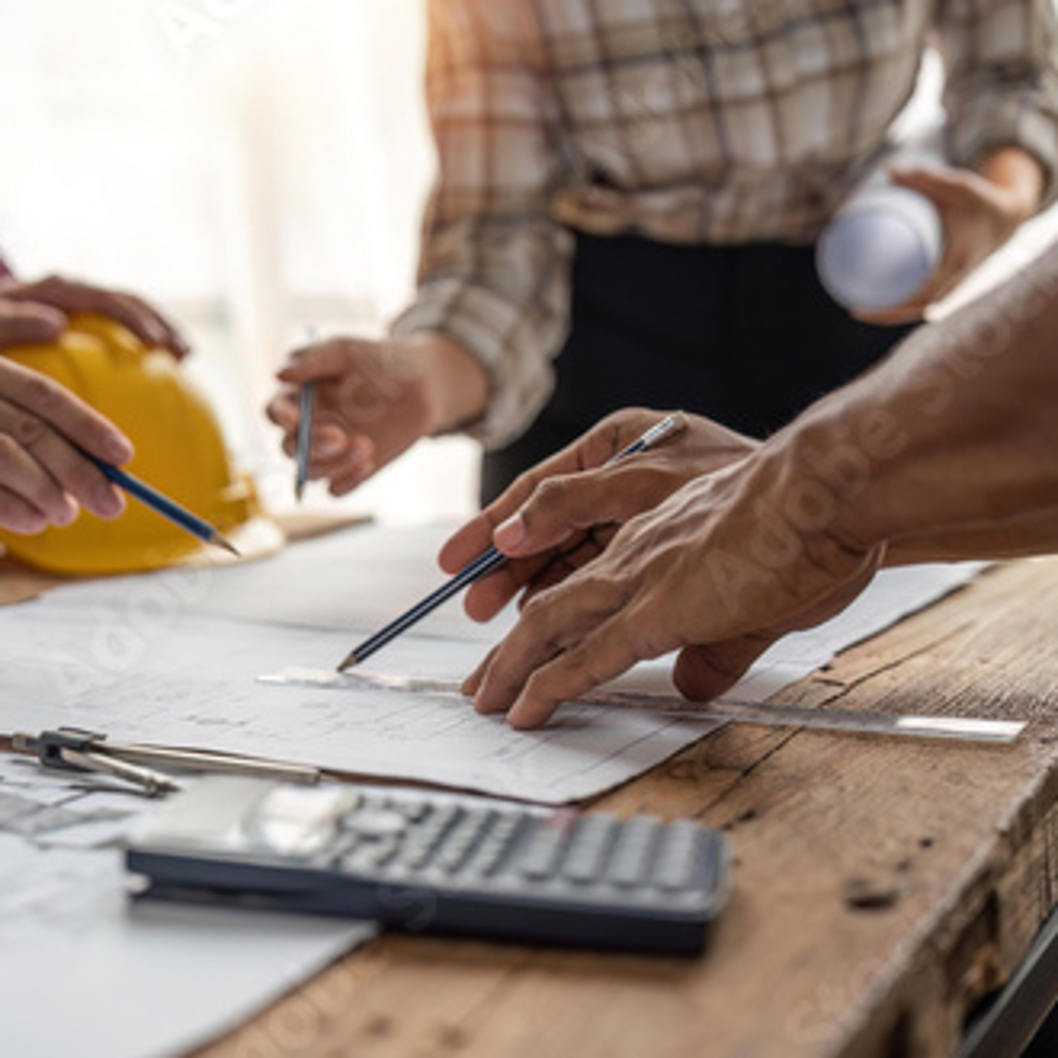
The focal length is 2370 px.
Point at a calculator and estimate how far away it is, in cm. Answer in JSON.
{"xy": [434, 867], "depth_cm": 66.6}
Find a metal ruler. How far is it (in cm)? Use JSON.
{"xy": [697, 706], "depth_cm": 84.9}
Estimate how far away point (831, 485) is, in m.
0.765
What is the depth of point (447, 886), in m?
0.655
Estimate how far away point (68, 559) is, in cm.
122.1
